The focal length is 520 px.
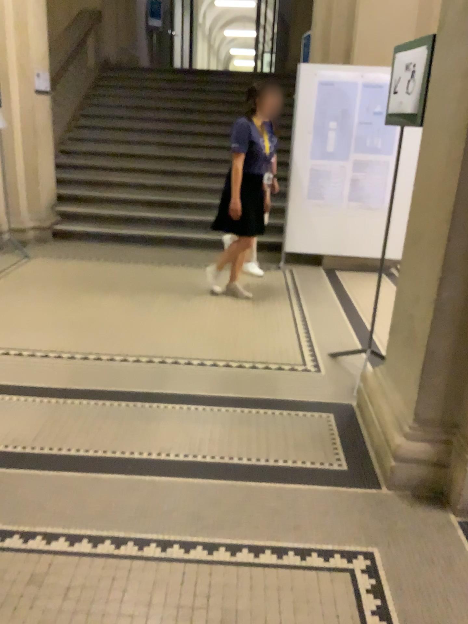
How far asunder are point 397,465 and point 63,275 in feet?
11.8

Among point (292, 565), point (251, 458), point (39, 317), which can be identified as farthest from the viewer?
point (39, 317)

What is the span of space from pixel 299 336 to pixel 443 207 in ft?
6.08

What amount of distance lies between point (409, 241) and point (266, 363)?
1.38 meters

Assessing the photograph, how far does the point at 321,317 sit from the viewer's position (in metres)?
4.12

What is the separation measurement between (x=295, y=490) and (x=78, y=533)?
2.81 feet

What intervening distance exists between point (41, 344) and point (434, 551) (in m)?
2.59

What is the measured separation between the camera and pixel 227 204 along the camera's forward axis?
4223mm

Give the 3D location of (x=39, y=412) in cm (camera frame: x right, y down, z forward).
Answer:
(-98, 54, 264)

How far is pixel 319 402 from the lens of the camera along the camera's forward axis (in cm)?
284

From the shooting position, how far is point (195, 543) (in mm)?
1843

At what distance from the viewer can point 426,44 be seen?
2428mm

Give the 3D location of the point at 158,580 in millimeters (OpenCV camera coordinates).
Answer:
(-241, 888, 1692)

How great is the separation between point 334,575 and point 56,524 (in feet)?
3.29

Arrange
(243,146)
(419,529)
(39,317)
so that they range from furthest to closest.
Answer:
1. (243,146)
2. (39,317)
3. (419,529)

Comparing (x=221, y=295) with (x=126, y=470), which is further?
(x=221, y=295)

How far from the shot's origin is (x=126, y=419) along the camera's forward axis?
8.54 feet

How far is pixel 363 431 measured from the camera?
101 inches

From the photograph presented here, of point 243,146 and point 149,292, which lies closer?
point 243,146

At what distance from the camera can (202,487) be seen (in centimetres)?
214

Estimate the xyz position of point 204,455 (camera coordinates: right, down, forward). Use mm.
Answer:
(-127, 676, 2350)

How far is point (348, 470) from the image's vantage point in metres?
2.28

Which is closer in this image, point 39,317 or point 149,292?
point 39,317
